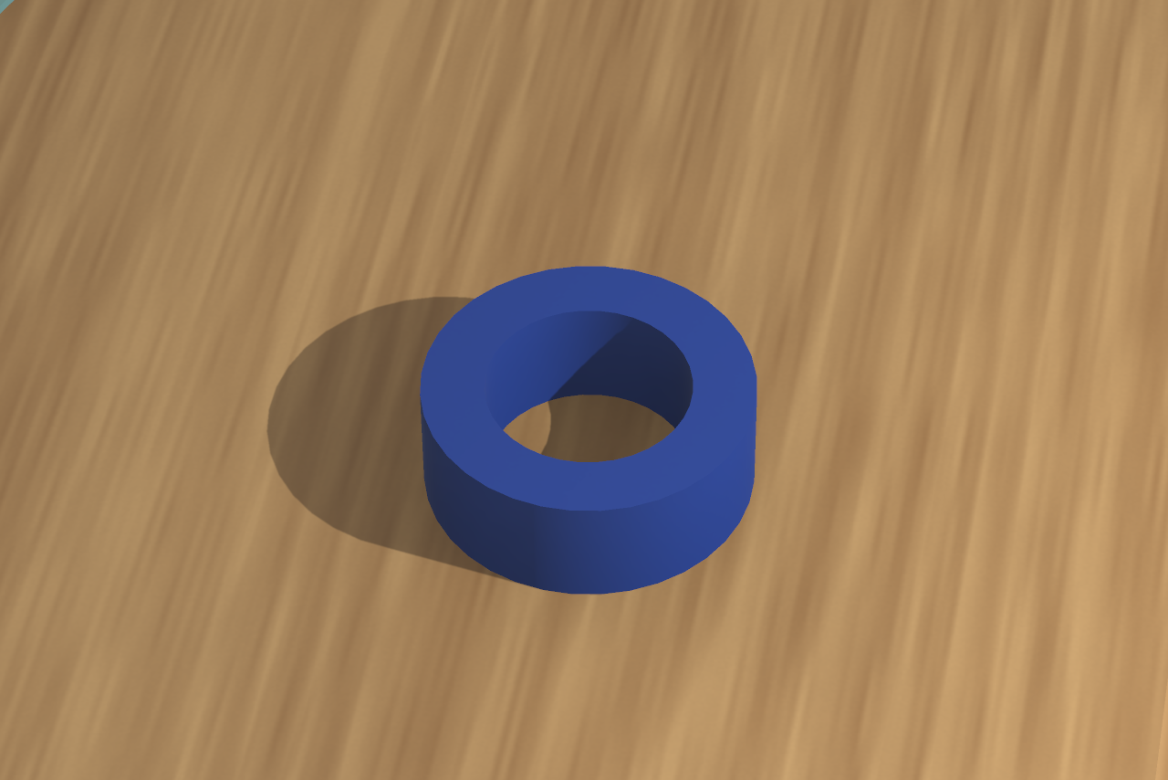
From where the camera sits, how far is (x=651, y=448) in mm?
658

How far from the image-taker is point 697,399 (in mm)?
665

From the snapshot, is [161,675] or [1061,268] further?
[1061,268]

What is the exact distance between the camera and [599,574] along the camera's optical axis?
66.0 centimetres

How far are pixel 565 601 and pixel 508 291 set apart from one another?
0.170 ft

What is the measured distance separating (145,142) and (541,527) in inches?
4.76

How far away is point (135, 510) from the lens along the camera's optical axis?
2.216 feet

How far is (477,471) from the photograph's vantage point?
2.148 ft

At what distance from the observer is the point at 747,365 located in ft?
2.196

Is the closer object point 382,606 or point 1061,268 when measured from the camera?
point 382,606

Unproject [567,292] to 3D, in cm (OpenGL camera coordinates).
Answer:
(-0.3, 1.5, -68.1)

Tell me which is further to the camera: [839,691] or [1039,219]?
[1039,219]

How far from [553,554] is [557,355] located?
40mm

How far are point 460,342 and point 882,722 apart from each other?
89 millimetres

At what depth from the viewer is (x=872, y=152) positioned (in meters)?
0.730

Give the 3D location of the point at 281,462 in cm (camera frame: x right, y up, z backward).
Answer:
(-4.7, -1.1, -68.2)

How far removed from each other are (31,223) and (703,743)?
0.155 metres

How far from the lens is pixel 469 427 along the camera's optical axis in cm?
66.1

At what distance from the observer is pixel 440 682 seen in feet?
2.137

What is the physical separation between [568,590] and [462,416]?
3.1cm

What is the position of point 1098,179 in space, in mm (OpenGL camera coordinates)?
(85, 35, -725)
